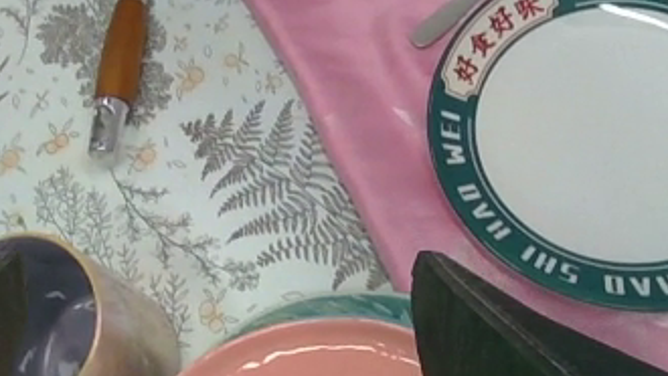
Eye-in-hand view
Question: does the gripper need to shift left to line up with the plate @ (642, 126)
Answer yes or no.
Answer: no

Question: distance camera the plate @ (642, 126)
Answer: approx. 41.5 cm

